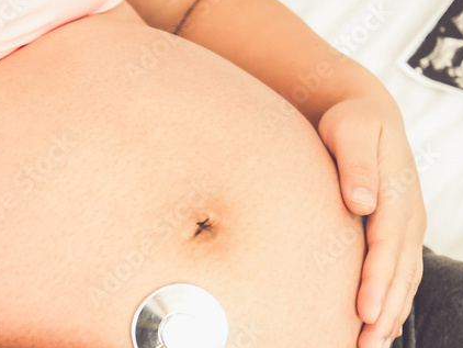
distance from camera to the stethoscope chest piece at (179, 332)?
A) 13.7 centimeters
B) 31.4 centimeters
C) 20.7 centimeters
B
